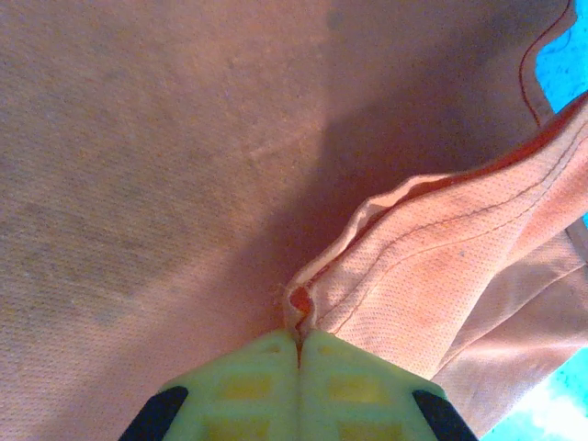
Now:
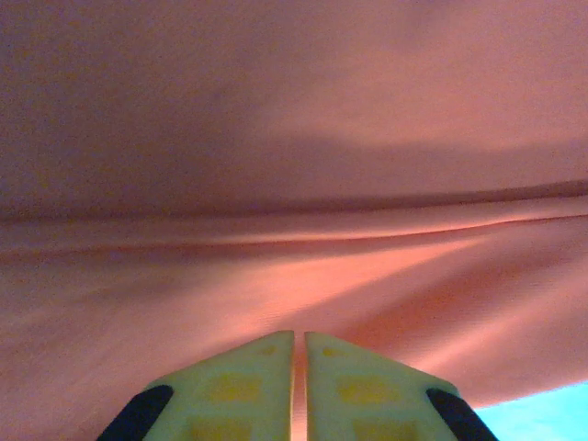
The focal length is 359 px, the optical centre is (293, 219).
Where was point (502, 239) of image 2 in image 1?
out of view
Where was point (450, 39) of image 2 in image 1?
out of view
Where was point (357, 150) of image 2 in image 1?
out of view
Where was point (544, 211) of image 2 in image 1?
out of view
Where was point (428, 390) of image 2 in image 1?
on the gripper
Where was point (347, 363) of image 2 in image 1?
on the gripper
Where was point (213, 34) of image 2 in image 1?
out of view
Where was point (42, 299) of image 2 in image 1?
out of view
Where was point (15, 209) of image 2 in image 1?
out of view
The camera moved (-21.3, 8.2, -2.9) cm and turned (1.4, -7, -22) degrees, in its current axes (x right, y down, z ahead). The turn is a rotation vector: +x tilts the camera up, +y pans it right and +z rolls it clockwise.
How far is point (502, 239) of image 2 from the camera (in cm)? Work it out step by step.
Same point in image 1: out of view, so can't triangulate
Depth by eye: about 14.7 cm
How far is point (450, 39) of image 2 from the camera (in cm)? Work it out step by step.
Same point in image 1: out of view, so can't triangulate
Depth by eye: about 12.3 cm
